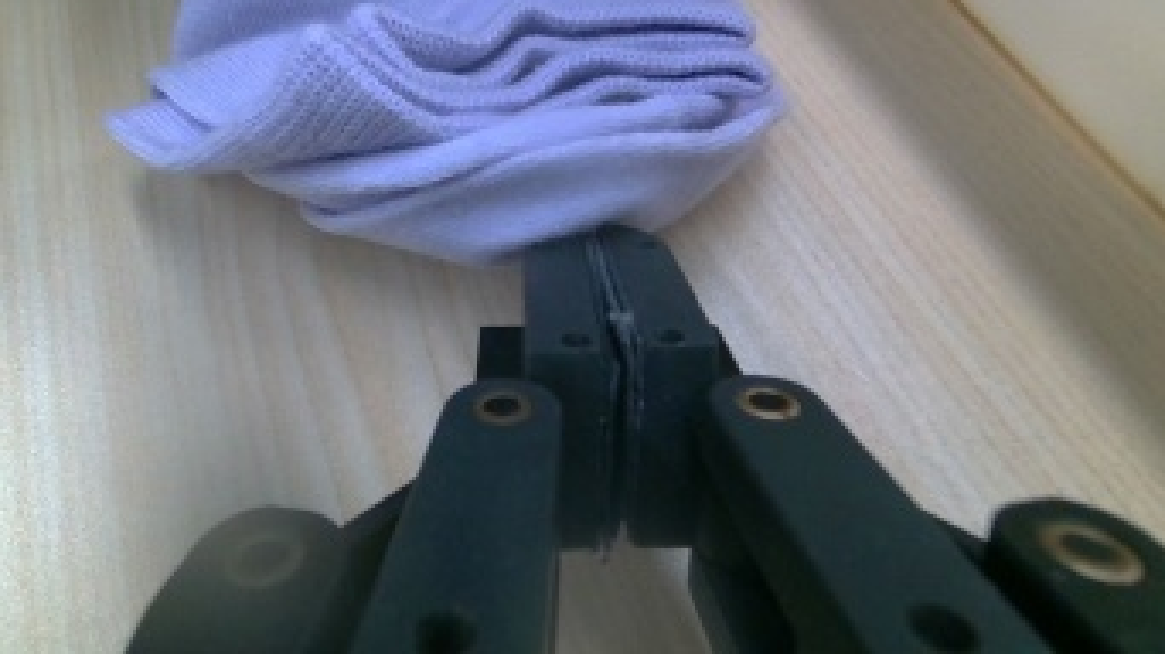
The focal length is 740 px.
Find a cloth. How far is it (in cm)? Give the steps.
Position in the image: (468, 66)
Opposite edges: (178, 49), (751, 49)
Span in pixels = 751 - 178 = 573 px
Actual span ≈ 8.2 cm
Depth = focal length · actual span / span in pixels = 740 · 8.2 / 573 = 10.6 cm
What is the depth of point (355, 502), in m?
0.104
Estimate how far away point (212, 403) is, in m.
0.112
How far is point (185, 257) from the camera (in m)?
0.124
